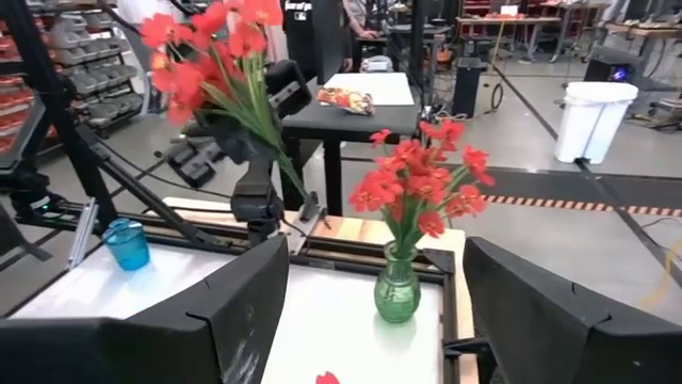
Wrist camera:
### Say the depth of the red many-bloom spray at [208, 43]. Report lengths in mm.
290

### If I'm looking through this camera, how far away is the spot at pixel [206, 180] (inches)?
15.8

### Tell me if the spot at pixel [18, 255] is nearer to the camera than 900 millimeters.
No.

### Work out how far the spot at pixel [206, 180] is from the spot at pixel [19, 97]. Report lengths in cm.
404.1

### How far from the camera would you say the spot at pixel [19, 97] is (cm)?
313.3

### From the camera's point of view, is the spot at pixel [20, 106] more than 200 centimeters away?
Yes.

